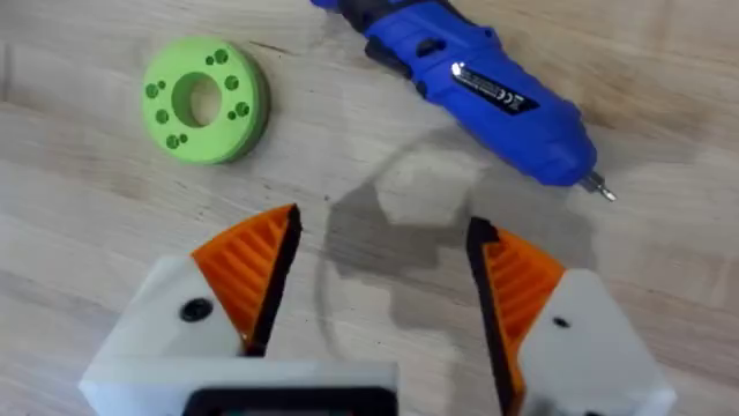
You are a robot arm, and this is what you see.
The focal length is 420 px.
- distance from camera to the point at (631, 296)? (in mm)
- around 273 millimeters
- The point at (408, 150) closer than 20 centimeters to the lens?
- nope
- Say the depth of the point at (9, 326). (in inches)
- around 14.0 inches
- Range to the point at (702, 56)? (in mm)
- around 255 millimeters
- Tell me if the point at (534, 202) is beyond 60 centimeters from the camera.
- nope
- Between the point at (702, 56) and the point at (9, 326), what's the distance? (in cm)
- around 55.2 centimeters
